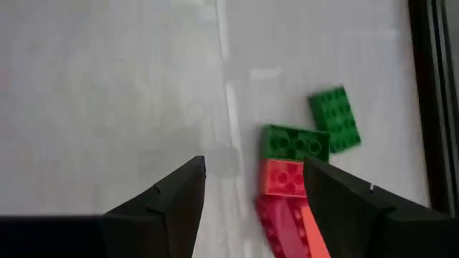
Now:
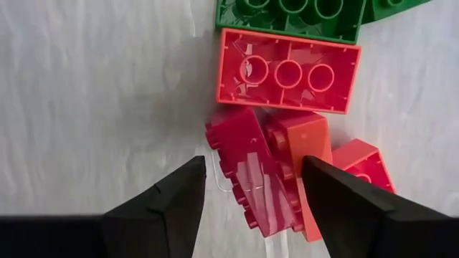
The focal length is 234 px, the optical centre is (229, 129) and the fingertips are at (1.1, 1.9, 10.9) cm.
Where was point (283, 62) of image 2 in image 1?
[295, 174]
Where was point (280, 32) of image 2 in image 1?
[292, 160]
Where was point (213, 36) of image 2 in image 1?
[257, 160]
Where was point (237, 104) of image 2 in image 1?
[275, 195]
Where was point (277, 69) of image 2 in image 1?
[293, 177]
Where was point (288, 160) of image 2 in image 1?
[302, 227]
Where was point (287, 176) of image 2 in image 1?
[302, 235]
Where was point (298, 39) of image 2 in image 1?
[301, 163]
